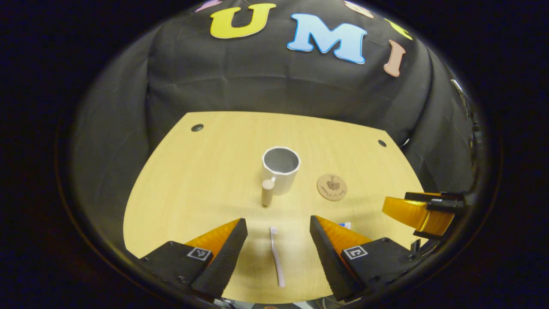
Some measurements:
(1) the camera and the point at column 329, row 136 more than 100cm apart?
[1] Yes [2] No
Solution: 2
(2) I need to know: is the point at column 255, row 66 over 80cm from the camera?
[1] No [2] Yes
Solution: 1
(3) From the point at column 209, row 196, how far is the point at column 271, row 59?
[1] 27.0cm [2] 42.1cm [3] 17.3cm [4] 65.7cm
Solution: 4
(4) Which object, the point at column 271, row 59 or the point at column 157, row 144, has more distance to the camera?
[1] the point at column 271, row 59 [2] the point at column 157, row 144
Solution: 2
(5) How far off is the point at column 223, row 245 from whoever took this picture?
[1] 29.8cm [2] 8.2cm [3] 15.6cm
Solution: 2
(6) Could you estimate how far the point at column 243, row 140 is from the camera?
[1] 68.0cm [2] 97.7cm [3] 47.3cm
Solution: 3
(7) What's the length of the vector from the point at column 223, row 245 to the point at column 255, row 66?
[1] 36.1cm [2] 69.7cm
Solution: 2
(8) how far the point at column 329, row 136 from the point at column 157, row 144
[1] 119.0cm [2] 308.5cm [3] 191.6cm [4] 496.8cm
Solution: 1
